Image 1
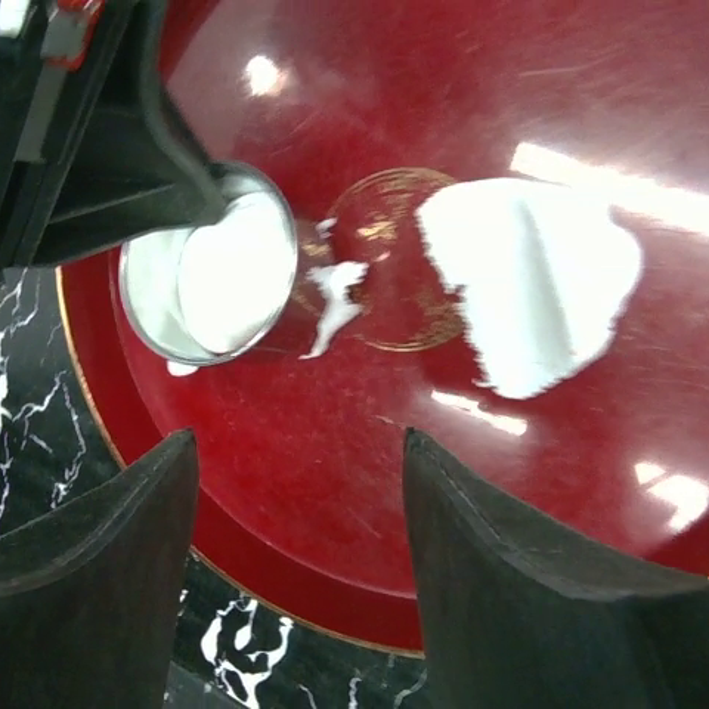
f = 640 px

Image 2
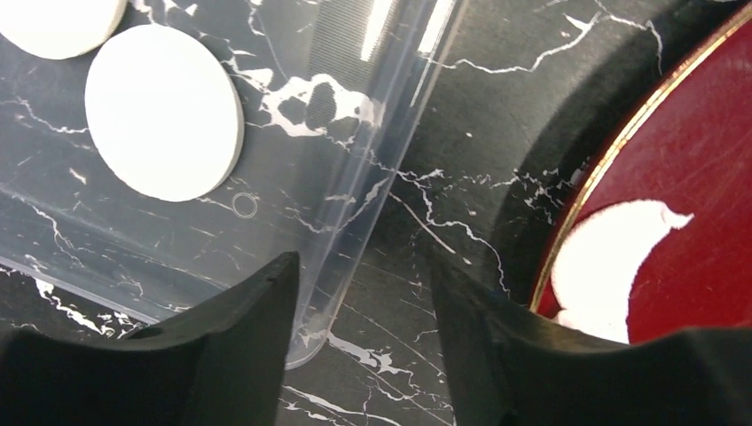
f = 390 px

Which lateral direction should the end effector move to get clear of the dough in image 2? Right
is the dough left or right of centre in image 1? Right
